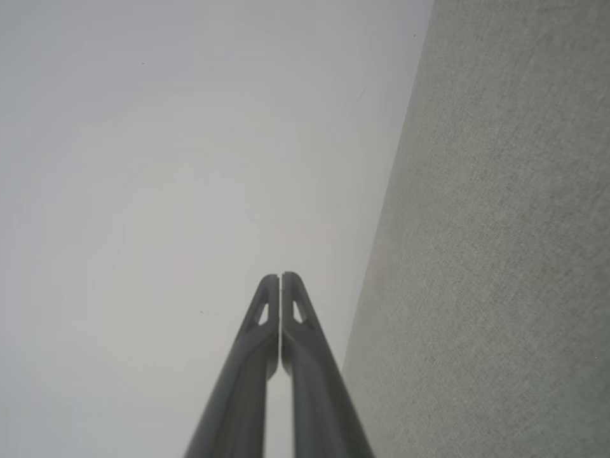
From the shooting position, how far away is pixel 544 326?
171mm

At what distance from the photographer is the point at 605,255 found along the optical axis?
0.141m

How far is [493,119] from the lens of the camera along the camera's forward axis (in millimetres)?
217

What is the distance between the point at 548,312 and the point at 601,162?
76mm

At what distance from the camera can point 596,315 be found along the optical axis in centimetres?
14.5

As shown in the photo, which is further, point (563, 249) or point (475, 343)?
point (475, 343)

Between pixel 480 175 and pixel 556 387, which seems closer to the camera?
pixel 556 387

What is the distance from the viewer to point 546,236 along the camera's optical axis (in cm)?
17.2

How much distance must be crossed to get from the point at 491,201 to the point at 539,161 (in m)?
0.042

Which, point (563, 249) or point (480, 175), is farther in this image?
point (480, 175)

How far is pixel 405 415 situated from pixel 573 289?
245 millimetres

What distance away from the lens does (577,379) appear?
0.154 meters

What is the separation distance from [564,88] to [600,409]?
0.495 ft

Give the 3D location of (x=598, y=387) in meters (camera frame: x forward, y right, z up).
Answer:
(0.143, 0.129, -0.070)

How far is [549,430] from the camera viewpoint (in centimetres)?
16.7

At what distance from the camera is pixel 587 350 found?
0.489ft

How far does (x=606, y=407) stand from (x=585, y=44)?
6.45 inches

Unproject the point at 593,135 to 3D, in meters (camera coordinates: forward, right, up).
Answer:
(0.147, 0.129, 0.042)

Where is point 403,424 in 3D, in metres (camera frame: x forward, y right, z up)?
(0.340, 0.105, -0.208)

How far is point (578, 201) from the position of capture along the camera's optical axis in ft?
0.507
